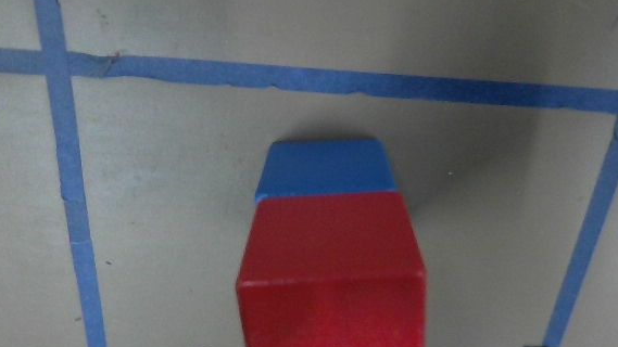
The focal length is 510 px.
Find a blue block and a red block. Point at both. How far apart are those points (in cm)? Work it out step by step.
Blue block: at (311, 167), depth ≈ 19.2 cm
Red block: at (330, 284), depth ≈ 12.6 cm
Gap in the image plane ≈ 3.2 cm
Depth gap = 19.2 - 12.6 = 6.6 cm
Total distance = sqrt(gap in the image plane^2 + depth gap^2) = sqrt(3.2^2 + 6.6^2) = 7.3 cm
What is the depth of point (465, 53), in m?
0.203
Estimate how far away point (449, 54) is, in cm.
20.3
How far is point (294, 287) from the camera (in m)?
0.126
